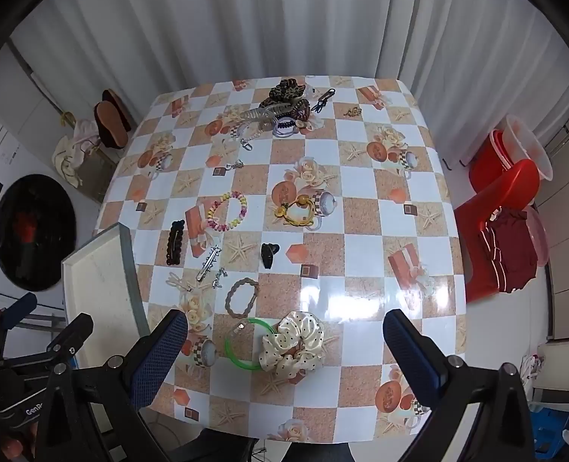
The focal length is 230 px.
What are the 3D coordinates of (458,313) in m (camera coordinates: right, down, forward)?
(0.278, 0.126, 0.274)

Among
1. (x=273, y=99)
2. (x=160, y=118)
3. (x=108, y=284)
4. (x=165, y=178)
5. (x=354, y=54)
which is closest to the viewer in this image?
(x=108, y=284)

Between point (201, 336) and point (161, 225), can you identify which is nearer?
point (201, 336)

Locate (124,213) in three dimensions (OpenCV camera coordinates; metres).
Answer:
(-0.335, -0.043, 0.401)

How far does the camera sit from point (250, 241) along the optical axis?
35.8 cm

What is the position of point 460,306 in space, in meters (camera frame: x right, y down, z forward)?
(0.283, 0.116, 0.278)

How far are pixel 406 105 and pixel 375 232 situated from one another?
1.172ft

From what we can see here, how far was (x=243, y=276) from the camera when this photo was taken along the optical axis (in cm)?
33.8

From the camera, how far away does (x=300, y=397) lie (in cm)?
26.4

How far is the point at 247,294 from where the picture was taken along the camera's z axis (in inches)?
12.89

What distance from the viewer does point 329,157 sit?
407 mm

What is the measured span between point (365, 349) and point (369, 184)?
268mm

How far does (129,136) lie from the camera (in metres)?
0.85

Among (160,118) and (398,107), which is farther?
(160,118)

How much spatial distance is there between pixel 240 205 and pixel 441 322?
38.0 cm

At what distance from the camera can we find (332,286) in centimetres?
32.2

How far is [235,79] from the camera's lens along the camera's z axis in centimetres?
74.2

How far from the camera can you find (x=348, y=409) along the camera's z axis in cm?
24.9

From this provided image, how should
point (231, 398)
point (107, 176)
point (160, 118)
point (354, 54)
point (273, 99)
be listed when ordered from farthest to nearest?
point (107, 176) → point (354, 54) → point (160, 118) → point (273, 99) → point (231, 398)

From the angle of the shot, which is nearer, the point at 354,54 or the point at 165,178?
the point at 165,178

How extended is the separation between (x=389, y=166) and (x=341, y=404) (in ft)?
1.34

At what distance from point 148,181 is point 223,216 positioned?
209 mm

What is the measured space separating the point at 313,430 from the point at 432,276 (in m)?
0.30
